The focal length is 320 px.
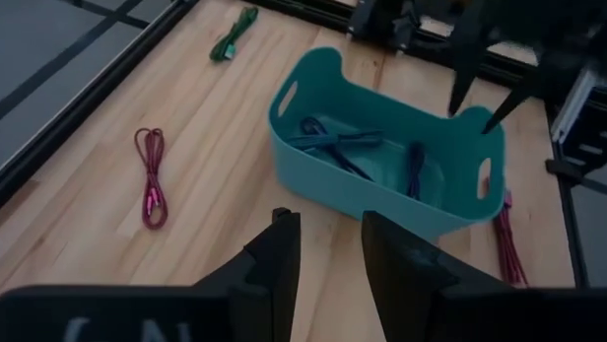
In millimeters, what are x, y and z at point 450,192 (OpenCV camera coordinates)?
(208, 31, 445)

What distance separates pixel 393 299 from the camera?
0.079 m

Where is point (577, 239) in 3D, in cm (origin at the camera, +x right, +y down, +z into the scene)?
(41.5, 10.3, 47.2)

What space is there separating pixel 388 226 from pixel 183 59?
55.1 cm

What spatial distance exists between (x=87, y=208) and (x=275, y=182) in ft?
0.768

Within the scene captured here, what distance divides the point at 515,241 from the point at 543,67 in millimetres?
294

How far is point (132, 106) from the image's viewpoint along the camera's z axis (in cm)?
47.9

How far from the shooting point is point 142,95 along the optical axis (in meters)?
0.494

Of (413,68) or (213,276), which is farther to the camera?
(413,68)

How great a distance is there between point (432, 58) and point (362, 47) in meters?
0.144

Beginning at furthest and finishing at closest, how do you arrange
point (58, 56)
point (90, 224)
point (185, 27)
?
1. point (58, 56)
2. point (185, 27)
3. point (90, 224)

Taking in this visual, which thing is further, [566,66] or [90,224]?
[90,224]

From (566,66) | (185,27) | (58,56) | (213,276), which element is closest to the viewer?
(213,276)

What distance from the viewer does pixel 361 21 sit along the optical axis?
0.635 meters

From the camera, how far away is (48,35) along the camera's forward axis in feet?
5.432

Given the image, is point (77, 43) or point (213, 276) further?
point (77, 43)

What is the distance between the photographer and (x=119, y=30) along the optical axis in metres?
1.759

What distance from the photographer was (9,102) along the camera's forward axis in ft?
4.621

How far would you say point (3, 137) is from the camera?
131.9cm

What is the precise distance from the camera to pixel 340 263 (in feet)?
1.309

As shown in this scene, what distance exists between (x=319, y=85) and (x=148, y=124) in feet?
0.844

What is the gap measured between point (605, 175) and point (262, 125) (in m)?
0.666

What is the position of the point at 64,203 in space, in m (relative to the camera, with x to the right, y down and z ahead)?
(-0.291, 0.040, 0.387)
